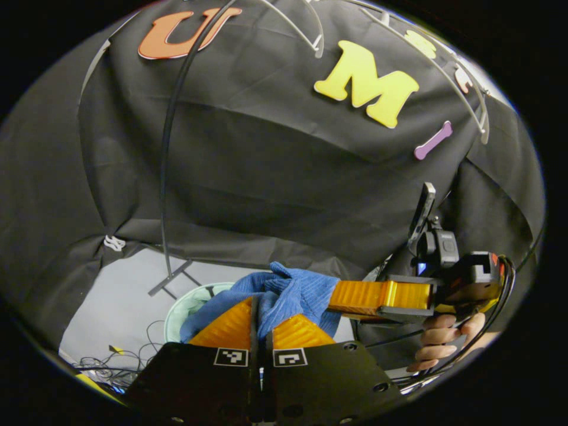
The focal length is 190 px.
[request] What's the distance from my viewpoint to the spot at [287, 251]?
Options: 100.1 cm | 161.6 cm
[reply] 100.1 cm
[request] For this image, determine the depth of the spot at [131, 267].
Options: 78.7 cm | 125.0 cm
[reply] 78.7 cm
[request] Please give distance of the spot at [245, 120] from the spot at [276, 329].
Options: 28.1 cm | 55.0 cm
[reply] 55.0 cm
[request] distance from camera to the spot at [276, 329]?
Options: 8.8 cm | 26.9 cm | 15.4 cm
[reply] 8.8 cm
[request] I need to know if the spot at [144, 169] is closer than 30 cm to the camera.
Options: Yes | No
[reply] No
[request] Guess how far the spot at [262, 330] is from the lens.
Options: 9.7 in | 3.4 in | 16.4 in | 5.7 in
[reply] 3.4 in
